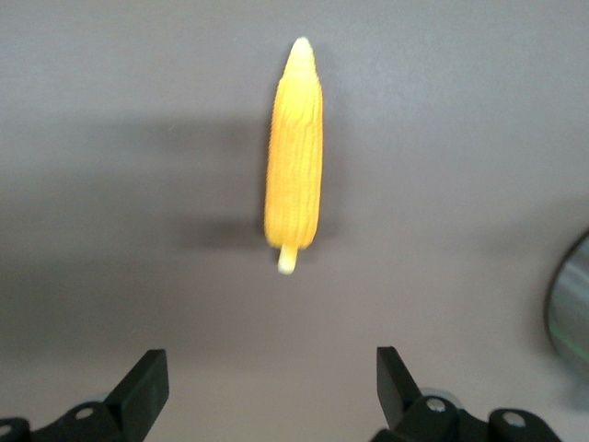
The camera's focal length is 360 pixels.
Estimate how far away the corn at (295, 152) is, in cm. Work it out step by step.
Real size ≈ 21.0 cm
Opposite edges: (287, 274), (303, 37)
Size in the image = √((303 - 287)² + (274 - 37)²) = 238 px
Distance = focal length · real size / size in the image = 360 · 21.0 / 238 = 31.8 cm
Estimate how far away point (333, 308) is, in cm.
39.0
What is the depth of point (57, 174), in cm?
34.9
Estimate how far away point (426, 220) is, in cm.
35.6
